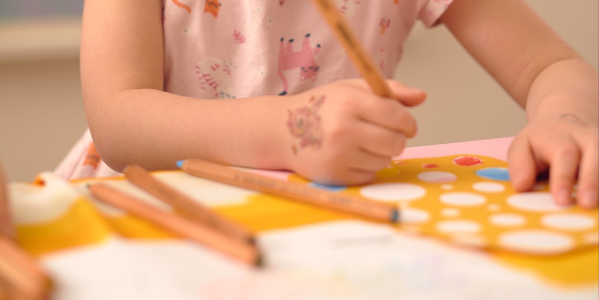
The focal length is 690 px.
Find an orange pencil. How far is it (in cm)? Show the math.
Position in the image: (288, 189)
Edges: (176, 164), (396, 216)
Apparent size = √((396 − 176)² + (216 − 164)²) = 226 px
Real size ≈ 14.5 cm
Depth = focal length × real size / apparent size = 690 × 14.5 / 226 = 44.3 cm
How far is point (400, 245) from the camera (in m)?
0.38
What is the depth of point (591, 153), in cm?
46.7
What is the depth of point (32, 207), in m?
0.43
